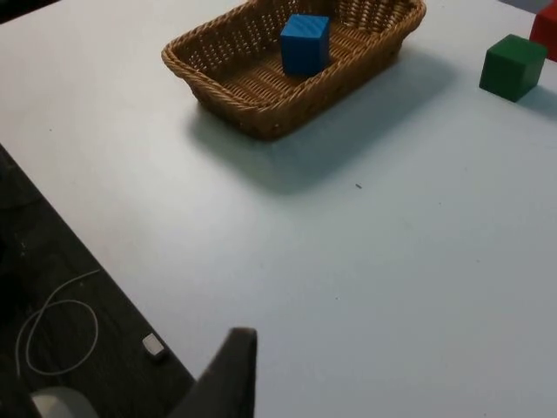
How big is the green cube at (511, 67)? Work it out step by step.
Actual span ≈ 6.8 cm
Opposite edges: (485, 58), (539, 77)
Span in pixels = √((539 - 485)² + (77 - 58)²) = 57 px
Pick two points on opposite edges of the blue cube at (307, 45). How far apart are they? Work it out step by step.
Actual span ≈ 5.7 cm
Opposite edges: (281, 45), (328, 45)
Span in pixels = 328 - 281 = 47 px
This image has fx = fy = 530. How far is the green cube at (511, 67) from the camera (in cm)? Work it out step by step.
Depth = focal length × actual span / span in pixels = 530 × 6.8 / 57 = 63.2 cm
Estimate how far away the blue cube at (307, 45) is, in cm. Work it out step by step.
Depth = focal length × actual span / span in pixels = 530 × 5.7 / 47 = 64.3 cm
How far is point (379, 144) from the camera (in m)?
0.587
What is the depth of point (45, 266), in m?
1.677
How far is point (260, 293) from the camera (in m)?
0.465
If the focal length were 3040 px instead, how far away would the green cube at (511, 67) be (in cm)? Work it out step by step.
Depth = focal length × actual span / span in pixels = 3040 × 6.8 / 57 = 362.7 cm
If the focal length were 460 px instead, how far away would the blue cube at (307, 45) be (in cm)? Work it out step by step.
Depth = focal length × actual span / span in pixels = 460 × 5.7 / 47 = 55.8 cm
